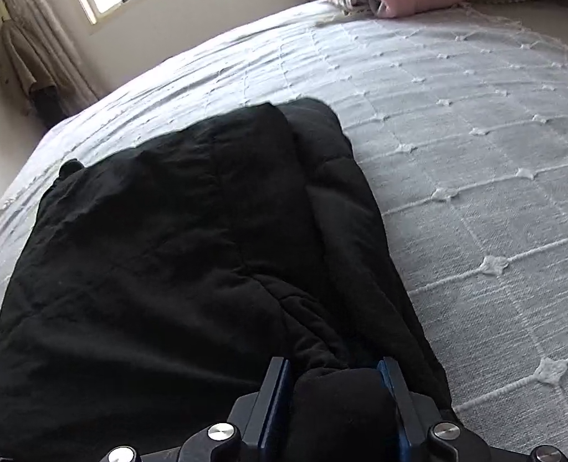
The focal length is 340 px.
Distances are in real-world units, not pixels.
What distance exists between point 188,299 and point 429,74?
391 mm

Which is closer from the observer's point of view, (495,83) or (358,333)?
(358,333)

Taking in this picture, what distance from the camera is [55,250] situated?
0.619 ft

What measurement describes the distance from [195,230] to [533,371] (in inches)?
7.10

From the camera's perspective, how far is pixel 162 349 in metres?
0.13

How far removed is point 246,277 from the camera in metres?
0.14

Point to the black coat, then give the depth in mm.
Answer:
(181, 252), 158 mm

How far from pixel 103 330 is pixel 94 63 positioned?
2467 mm

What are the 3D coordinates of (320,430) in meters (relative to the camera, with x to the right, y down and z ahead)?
(0.008, 0.050, 0.076)

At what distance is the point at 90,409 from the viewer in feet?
0.39

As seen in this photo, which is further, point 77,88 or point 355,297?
point 77,88

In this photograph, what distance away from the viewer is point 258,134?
0.19m

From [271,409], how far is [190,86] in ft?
2.54

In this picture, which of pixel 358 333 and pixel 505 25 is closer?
pixel 358 333

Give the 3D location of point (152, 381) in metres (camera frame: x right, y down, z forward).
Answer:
(-0.055, 0.058, 0.122)

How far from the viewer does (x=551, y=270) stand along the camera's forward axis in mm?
155

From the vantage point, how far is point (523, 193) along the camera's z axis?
0.656 feet

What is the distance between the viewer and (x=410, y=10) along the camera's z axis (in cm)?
61.1
